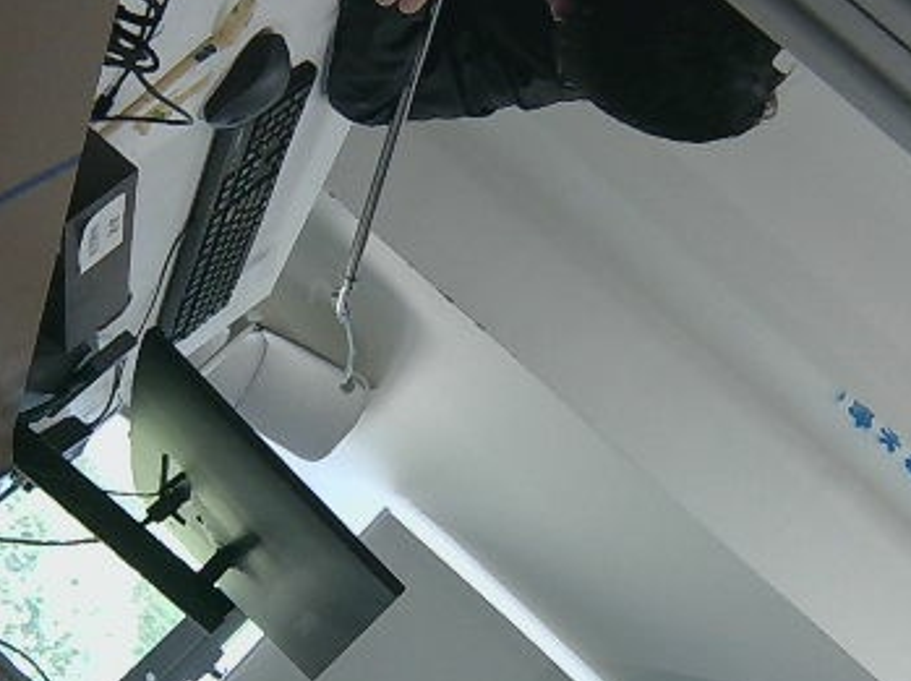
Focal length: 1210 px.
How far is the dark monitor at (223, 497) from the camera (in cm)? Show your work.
True span ≈ 31.4 cm
Endpoints: (131, 401), (356, 637)
Apparent span = √((356 − 131)² + (637 − 401)²) = 326 px
Depth = focal length × true span ÷ apparent span = 1210 × 31.4 ÷ 326 = 116.5 cm
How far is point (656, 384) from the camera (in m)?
2.48
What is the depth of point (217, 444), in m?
1.08
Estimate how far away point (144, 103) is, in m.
1.04
